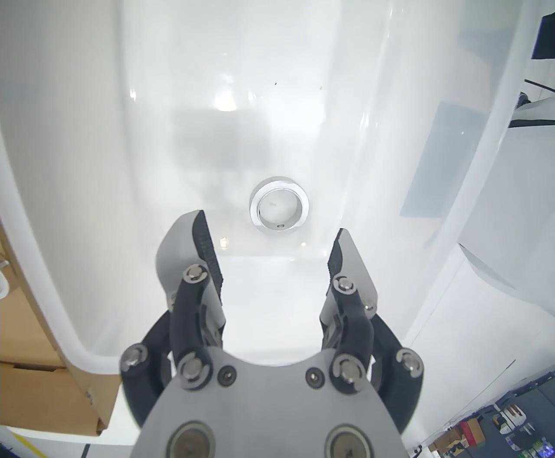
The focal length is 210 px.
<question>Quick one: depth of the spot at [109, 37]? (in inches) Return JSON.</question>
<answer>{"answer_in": 4.6}</answer>
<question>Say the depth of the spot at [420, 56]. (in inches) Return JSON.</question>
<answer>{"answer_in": 5.7}</answer>
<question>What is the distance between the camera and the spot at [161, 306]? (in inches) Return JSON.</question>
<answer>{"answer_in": 8.4}</answer>
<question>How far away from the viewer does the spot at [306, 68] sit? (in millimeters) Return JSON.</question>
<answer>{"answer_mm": 140}</answer>
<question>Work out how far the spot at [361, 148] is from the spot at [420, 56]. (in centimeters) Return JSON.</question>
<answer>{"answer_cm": 7.8}</answer>
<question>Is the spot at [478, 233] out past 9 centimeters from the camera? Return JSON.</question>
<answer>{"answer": true}</answer>
